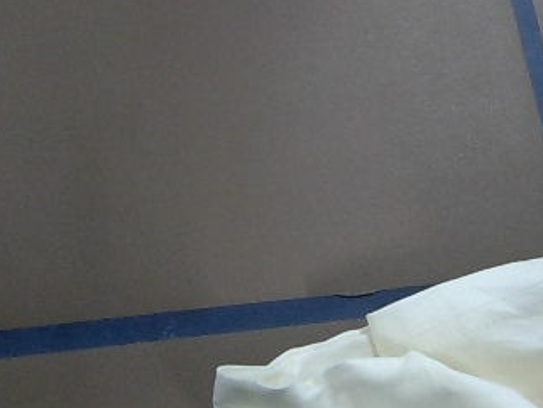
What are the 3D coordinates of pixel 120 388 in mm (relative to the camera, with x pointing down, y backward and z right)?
(65, -288, -53)

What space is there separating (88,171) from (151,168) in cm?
2.4

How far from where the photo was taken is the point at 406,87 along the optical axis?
327mm

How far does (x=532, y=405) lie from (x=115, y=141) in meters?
0.18

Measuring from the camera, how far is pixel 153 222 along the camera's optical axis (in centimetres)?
30.6

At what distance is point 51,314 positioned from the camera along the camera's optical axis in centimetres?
29.5

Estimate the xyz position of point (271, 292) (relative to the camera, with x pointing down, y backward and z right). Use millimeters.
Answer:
(33, -299, 0)

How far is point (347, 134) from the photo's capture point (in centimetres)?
31.9

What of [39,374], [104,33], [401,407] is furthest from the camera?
[104,33]

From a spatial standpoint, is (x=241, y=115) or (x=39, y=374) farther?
(x=241, y=115)

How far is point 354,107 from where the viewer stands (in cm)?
32.3

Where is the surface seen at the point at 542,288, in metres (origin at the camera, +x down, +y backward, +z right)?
(0.030, -0.273, 0.095)

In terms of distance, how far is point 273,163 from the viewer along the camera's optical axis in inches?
12.38

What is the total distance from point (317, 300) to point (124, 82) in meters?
0.12

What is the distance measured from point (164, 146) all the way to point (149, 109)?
0.057 feet

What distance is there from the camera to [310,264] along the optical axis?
11.90 inches

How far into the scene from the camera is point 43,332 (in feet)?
0.96

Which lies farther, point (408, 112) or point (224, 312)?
point (408, 112)

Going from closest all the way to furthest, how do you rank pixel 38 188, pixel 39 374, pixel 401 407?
1. pixel 401 407
2. pixel 39 374
3. pixel 38 188

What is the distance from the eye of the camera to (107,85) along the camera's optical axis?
1.059 ft

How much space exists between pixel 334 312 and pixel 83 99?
13.1 cm

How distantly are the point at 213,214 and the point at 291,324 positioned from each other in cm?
5.2

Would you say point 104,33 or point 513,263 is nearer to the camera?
point 513,263
